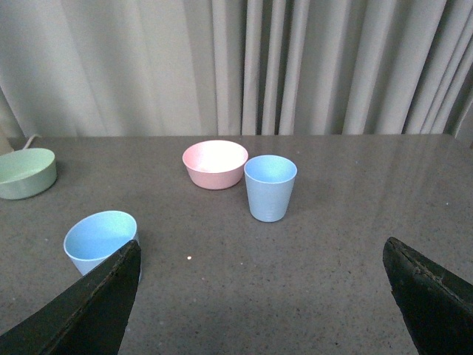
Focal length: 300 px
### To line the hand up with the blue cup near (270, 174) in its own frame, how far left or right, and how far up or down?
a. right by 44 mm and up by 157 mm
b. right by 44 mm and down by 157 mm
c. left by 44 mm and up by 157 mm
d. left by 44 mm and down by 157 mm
b.

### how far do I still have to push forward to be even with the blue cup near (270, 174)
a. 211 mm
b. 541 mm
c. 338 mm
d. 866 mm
c.

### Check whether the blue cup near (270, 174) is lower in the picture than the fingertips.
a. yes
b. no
b.

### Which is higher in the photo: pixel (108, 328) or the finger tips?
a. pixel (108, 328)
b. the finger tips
b.

